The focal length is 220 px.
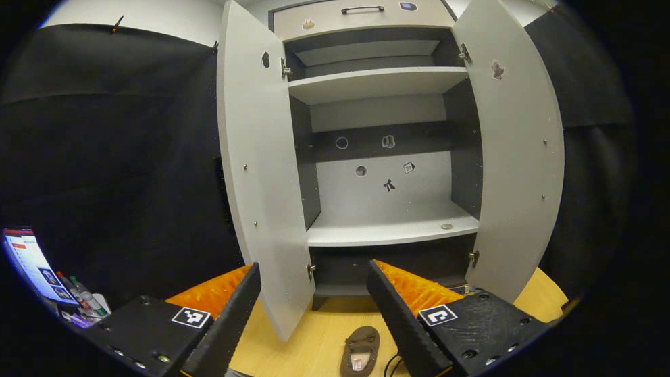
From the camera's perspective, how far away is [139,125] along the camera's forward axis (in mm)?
635

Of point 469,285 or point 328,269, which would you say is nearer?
point 469,285

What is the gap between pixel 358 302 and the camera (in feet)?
2.00

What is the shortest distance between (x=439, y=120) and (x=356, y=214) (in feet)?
1.55

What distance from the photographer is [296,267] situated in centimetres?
43.8

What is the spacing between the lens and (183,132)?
2.898ft

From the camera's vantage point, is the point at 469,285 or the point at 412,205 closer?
the point at 469,285

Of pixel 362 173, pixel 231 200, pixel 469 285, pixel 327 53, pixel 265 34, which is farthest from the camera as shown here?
pixel 362 173

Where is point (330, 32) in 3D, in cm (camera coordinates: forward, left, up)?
(40.3, -0.1, 43.3)

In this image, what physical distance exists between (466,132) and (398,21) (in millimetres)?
383

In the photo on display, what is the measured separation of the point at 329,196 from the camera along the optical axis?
77.1cm

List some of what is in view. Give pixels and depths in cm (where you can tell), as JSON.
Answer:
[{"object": "drawer", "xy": [363, 15], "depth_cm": 37.4}, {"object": "lit screen", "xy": [34, 261]}, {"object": "cabinet", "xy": [381, 228], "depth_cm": 56.9}]

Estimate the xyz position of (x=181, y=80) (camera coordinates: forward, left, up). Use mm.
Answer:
(814, 829, 656)

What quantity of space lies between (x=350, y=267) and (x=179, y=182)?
2.969 feet

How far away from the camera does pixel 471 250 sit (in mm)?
474

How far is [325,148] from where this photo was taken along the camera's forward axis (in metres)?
0.73

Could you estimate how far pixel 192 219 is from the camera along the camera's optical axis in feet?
3.07

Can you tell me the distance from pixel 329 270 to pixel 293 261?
0.858 feet
